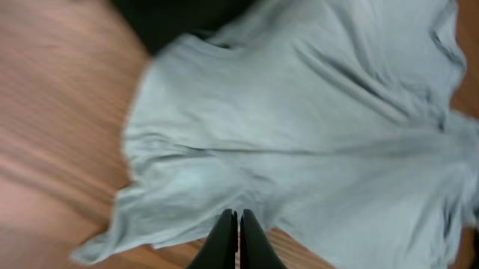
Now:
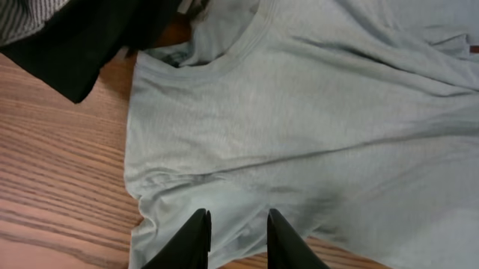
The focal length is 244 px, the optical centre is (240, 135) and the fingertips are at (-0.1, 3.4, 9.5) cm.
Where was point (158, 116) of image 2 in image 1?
[172, 84]
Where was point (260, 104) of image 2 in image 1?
[261, 97]
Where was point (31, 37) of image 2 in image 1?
out of view
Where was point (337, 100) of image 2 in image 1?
[322, 110]
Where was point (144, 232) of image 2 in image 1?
[131, 194]
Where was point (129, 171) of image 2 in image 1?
[131, 130]
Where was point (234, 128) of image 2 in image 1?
[234, 113]
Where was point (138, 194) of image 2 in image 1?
[134, 154]
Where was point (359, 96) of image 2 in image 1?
[339, 111]
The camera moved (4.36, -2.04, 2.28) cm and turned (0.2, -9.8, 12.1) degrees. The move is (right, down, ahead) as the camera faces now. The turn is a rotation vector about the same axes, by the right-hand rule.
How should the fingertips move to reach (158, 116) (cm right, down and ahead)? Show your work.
Match in image 1: (172, 84)
Lens distortion: small
With the camera's turn undone = (172, 84) rotated by (-0.2, 9.8, -12.1) degrees = (206, 97)
Parallax in x = 206 - 158 = 48 px
Pixels from centre = 206 - 240 = -34 px
Depth = (focal length * move right - pixels from centre * move ahead) / parallax = (244 * 4.36 - (-34) * 2.28) / 48 = (1063.84 - (-77.52)) / 48 = 1141.36 / 48 = 23.8 cm
Right of the camera = (x - centre x) * depth / focal length = (158 - 240) * 23.8 / 244 = -8.0 cm
Down from the camera = (y - centre y) * depth / focal length = (116 - 135) * 23.8 / 244 = -1.9 cm
From the fingertips = (right, down, depth) - fingertips = (-8.0, -1.9, 23.8) - (-0.1, 3.4, 9.5) = (-7.9, -5.3, 14.3) cm
Between the fingers? no
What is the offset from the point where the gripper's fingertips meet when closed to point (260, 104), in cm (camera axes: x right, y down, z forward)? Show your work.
Match in image 1: (261, 97)
Lens distortion: small
With the camera's turn undone = (261, 97) rotated by (-0.2, 9.8, -12.1) degrees = (295, 89)
Parallax in x = 295 - 260 = 35 px
Pixels from centre = 295 - 240 = 55 px
Depth = (focal length * move right - pixels from centre * move ahead) / parallax = (244 * 4.36 - 55 * 2.28) / 35 = (1063.84 - 125.4) / 35 = 938.44 / 35 = 26.8 cm
Right of the camera = (x - centre x) * depth / focal length = (260 - 240) * 26.8 / 244 = 2.2 cm
Down from the camera = (y - centre y) * depth / focal length = (104 - 135) * 26.8 / 244 = -3.4 cm
From the fingertips = (right, down, depth) - fingertips = (2.2, -3.4, 26.8) - (-0.1, 3.4, 9.5) = (2.3, -6.8, 17.3) cm
Between the fingers? no
